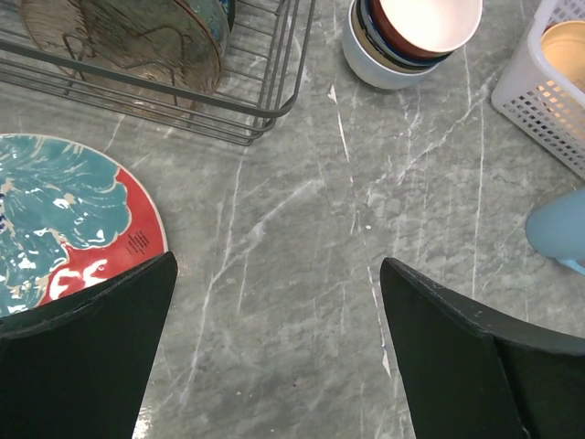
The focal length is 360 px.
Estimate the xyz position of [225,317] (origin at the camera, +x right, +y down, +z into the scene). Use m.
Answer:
(-0.060, 0.088, 0.327)

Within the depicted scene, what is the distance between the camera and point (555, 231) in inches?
15.93

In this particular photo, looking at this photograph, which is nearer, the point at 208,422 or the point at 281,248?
the point at 208,422

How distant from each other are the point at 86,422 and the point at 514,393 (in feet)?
0.312

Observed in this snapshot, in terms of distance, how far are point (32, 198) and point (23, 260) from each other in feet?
0.165

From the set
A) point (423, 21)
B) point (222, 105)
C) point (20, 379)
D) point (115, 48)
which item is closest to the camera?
point (20, 379)

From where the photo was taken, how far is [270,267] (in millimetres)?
350

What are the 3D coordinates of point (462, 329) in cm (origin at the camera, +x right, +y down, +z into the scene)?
(3.8, 2.4, 7.8)

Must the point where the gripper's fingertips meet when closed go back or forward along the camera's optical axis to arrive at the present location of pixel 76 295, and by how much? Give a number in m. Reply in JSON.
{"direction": "back", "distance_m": 0.052}

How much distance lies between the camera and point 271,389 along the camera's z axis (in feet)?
1.058

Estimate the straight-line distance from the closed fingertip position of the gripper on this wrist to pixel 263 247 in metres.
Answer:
0.204

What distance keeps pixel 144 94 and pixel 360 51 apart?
22.2cm

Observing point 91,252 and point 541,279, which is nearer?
point 91,252

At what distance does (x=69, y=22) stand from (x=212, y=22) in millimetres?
113

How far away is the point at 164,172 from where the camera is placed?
13.56 inches

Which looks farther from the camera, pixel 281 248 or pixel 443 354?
pixel 281 248

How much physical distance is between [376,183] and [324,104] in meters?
0.108

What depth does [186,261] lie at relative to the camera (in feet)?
1.081

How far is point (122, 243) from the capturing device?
29.6 cm

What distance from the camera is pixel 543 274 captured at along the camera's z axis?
0.438m

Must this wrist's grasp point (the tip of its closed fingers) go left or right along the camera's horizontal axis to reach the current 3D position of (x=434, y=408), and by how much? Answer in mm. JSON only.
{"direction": "right", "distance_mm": 44}

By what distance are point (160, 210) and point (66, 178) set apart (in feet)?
0.263

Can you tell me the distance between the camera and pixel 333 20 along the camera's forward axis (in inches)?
17.63

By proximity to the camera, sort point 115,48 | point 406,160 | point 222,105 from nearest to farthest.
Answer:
point 222,105 → point 115,48 → point 406,160

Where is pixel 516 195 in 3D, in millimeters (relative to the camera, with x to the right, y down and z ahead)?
(291, -34, 458)

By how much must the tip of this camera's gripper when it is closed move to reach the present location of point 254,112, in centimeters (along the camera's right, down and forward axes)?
(-2.1, -9.7, 11.1)

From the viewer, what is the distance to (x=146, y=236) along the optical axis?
11.68 inches
